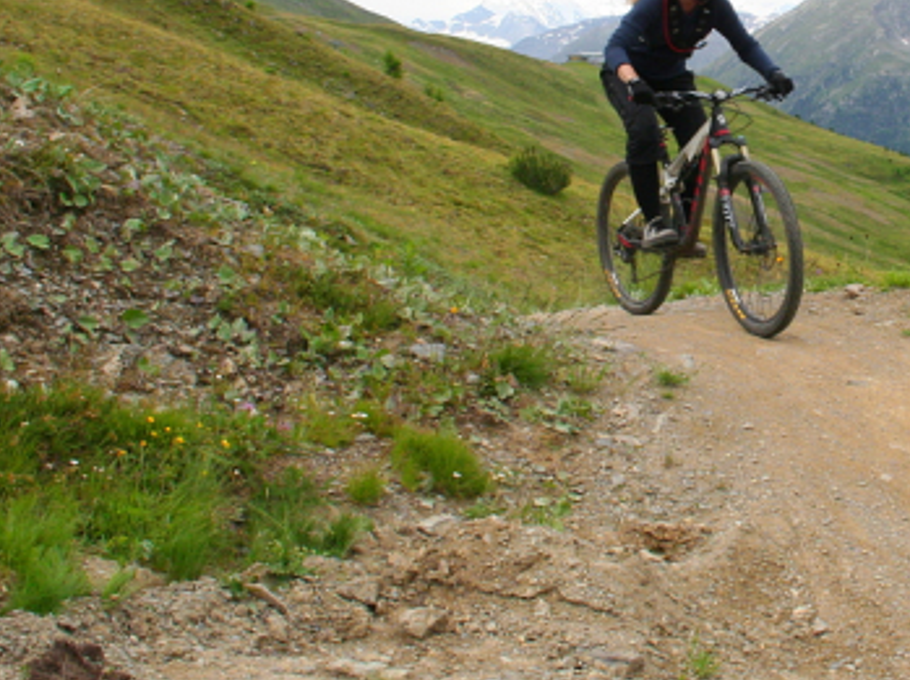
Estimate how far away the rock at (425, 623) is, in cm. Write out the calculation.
Opposite edges: (396, 623), (447, 620)
Real size ~ 23.5 cm
Apparent size = sqrt((447 - 396)**2 + (623 - 620)**2) = 51 px
Focal length ~ 960 px
Depth = focal length * real size / apparent size = 960 * 23.5 / 51 = 442.4 cm
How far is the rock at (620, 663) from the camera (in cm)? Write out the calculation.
Opposite edges: (590, 648), (644, 670)
Real size ~ 25.3 cm
Apparent size = sqrt((644 - 590)**2 + (670 - 648)**2) = 58 px
Depth = focal length * real size / apparent size = 960 * 25.3 / 58 = 418.8 cm
